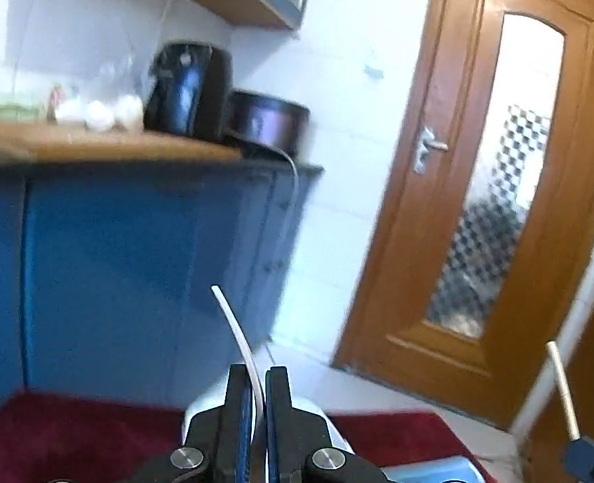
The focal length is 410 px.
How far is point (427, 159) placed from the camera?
146.6cm

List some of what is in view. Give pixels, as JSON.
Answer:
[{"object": "pale wooden fork", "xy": [236, 327]}]

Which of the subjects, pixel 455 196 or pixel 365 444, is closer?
pixel 365 444

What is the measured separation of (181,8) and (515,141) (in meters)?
1.30

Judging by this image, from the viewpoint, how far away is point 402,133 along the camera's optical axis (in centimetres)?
147.7

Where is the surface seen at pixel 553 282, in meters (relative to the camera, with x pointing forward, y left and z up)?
(1.364, -0.997, -0.137)

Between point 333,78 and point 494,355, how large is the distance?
127.2 cm

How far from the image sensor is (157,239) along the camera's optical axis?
0.78 meters

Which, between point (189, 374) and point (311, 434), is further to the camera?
point (189, 374)

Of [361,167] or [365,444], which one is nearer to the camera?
[365,444]

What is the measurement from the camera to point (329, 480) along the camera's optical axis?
0.226 ft

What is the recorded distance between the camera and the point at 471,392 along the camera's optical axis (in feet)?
5.02

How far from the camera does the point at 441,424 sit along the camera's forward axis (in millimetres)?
518

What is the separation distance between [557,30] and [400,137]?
82.2cm

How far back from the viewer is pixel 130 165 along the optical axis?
25.20 inches

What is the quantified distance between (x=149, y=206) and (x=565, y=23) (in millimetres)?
1624

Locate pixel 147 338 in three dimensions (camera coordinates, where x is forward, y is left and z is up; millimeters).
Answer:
(851, 330, -214)

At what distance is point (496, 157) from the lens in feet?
4.55
